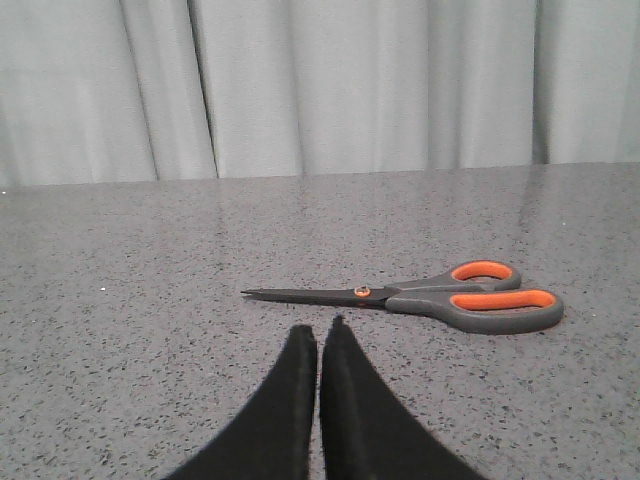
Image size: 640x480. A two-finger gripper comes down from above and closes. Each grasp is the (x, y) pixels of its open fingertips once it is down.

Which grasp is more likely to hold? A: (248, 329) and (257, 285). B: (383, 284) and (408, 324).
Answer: B

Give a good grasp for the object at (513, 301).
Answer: [[396, 327], [409, 275]]

